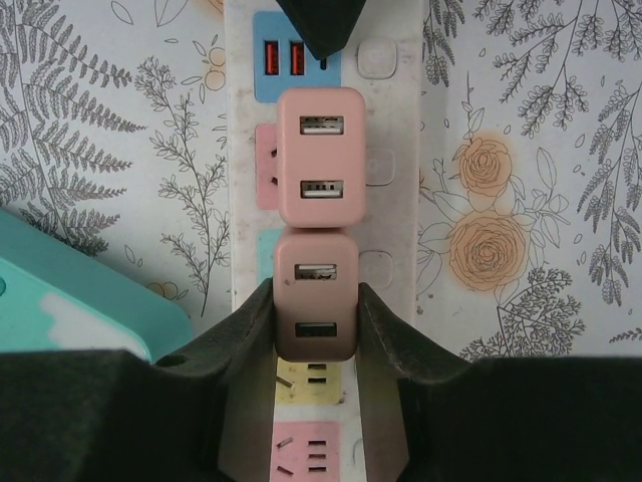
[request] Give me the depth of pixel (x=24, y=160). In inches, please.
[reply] 7.2
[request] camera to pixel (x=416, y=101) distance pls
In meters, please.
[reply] 0.156
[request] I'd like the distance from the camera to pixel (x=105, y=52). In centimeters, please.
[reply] 17.8
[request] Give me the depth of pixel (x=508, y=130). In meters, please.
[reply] 0.189
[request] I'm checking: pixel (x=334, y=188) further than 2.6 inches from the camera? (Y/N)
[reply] Y
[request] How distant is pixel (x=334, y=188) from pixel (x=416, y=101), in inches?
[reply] 2.7
